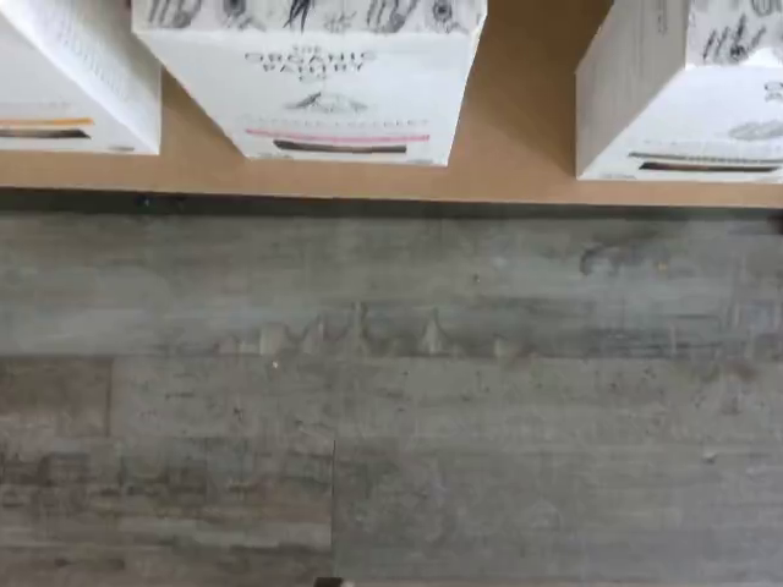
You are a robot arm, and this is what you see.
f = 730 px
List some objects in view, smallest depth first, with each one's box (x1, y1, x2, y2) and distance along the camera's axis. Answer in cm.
white cardboard box: [576, 0, 783, 182]; 27.7 cm
white cardboard box: [133, 0, 487, 165]; 29.7 cm
white cardboard box: [0, 0, 161, 154]; 32.2 cm

